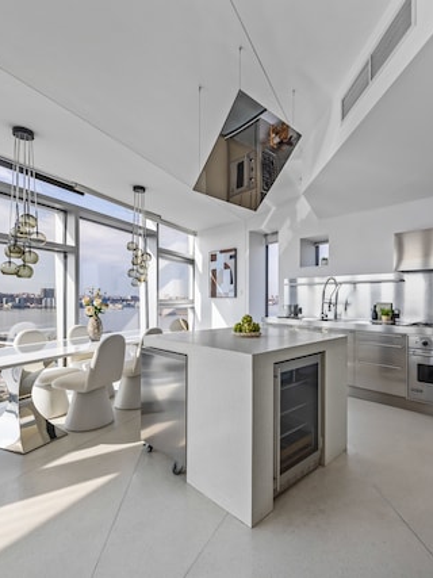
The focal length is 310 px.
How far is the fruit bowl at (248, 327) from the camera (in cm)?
249.4
